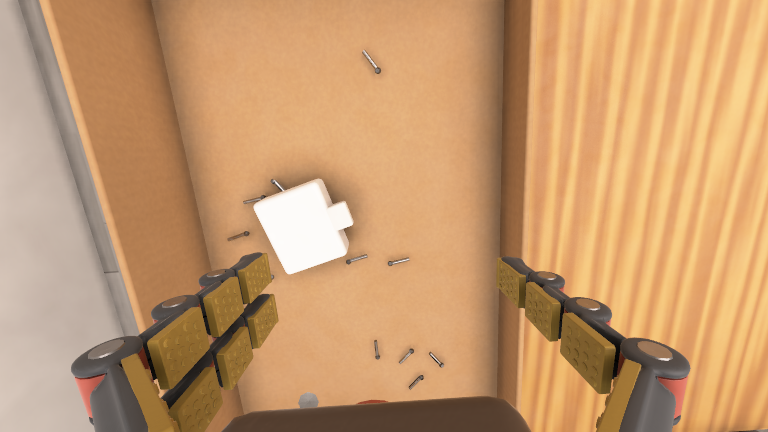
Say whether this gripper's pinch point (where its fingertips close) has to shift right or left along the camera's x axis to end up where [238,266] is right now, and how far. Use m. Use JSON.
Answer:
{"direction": "left", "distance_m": 0.073}

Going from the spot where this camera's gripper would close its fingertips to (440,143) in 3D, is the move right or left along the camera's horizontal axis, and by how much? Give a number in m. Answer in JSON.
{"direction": "right", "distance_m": 0.069}

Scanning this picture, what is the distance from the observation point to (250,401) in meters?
0.42

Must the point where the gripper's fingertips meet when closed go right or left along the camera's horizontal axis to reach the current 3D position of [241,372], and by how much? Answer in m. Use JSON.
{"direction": "left", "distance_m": 0.066}

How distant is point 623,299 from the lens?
39.3 centimetres

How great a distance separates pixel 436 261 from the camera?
370 millimetres

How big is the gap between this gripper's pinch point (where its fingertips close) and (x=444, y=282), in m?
0.23

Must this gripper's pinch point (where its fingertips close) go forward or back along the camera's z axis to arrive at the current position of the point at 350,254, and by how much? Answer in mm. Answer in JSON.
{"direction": "forward", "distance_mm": 202}

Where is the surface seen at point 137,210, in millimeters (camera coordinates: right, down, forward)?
(-237, -5, 265)

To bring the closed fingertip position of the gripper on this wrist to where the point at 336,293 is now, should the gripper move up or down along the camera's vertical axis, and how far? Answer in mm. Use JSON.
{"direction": "down", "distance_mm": 69}

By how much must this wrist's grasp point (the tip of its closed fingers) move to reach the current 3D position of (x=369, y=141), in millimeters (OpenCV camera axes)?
(-18, -128, 171)

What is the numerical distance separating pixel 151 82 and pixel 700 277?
733mm

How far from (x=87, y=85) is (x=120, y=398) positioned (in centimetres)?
28.9

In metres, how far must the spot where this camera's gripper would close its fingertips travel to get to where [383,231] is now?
0.20

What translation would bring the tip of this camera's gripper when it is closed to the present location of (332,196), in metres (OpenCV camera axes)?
(-0.066, -0.062, 0.185)

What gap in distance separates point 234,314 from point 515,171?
298mm

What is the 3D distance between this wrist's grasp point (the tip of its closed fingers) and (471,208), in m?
0.23

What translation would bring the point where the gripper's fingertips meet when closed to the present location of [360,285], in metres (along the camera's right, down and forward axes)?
(-0.032, 0.057, 0.212)

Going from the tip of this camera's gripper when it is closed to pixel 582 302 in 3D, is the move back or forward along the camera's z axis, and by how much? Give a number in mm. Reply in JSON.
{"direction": "back", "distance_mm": 57}

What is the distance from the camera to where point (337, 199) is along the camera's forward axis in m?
0.35
